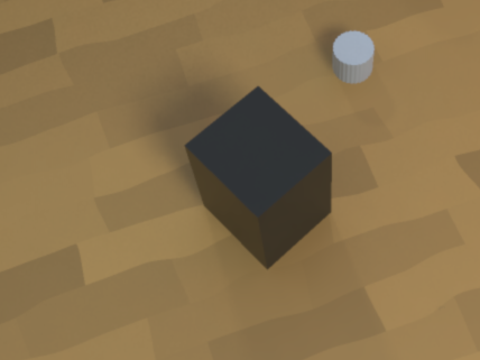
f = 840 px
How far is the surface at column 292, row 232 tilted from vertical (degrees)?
0 deg.
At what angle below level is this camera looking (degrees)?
64 deg.
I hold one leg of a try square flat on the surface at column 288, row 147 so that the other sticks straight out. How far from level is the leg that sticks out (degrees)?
90 deg.
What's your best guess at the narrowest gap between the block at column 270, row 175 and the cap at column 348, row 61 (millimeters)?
60 mm.
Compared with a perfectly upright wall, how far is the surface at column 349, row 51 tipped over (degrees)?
90 deg.
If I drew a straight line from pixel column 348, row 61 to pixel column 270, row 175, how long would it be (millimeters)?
111 mm.
